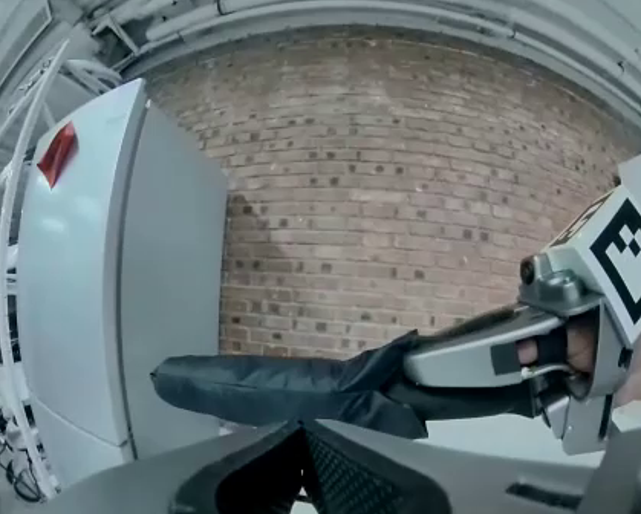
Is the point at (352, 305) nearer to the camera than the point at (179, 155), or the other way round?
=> The point at (179, 155)
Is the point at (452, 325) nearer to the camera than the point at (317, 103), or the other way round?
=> The point at (452, 325)
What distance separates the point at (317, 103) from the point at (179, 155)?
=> 704 mm
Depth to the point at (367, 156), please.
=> 964 mm
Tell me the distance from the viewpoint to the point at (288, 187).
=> 973 mm
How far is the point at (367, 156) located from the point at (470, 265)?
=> 604 mm
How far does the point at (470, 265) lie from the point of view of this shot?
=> 876 mm
